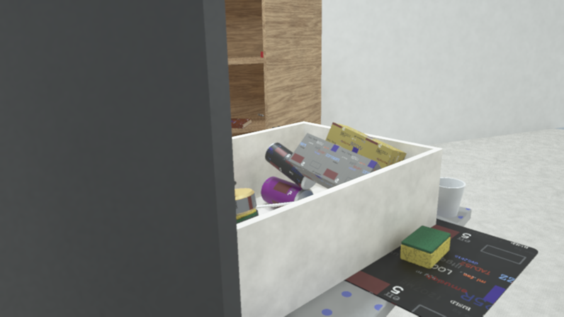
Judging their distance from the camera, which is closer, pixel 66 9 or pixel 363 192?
pixel 66 9

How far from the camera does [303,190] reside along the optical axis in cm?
95.7

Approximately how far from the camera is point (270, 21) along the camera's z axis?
163.2 centimetres

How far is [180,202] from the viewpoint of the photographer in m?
0.353

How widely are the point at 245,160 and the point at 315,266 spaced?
42.6 centimetres

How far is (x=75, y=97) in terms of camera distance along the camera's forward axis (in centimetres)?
42.2

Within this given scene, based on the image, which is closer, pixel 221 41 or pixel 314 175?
pixel 221 41

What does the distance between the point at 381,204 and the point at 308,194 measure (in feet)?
0.774

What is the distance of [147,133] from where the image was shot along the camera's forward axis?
0.359 m

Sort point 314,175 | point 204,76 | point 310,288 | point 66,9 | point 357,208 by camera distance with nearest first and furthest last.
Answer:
1. point 204,76
2. point 66,9
3. point 310,288
4. point 357,208
5. point 314,175

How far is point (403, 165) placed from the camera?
2.592ft

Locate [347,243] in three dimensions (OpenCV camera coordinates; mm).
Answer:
(110, 142, 717)

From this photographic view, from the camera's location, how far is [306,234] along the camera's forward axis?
639 millimetres

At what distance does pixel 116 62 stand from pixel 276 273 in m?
0.372

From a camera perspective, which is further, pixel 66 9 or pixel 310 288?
pixel 310 288

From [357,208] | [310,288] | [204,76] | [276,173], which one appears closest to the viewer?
[204,76]

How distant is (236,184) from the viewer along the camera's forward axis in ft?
3.392

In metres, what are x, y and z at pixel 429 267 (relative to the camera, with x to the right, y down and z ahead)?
(0.260, 0.192, 0.757)

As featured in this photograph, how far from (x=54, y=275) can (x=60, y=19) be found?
35.0 cm

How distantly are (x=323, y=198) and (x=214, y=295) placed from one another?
32.3 cm

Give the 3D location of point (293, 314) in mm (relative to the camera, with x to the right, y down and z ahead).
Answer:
(17, 236, 651)

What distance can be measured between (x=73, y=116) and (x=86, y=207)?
100 millimetres

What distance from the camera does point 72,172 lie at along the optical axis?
465 mm
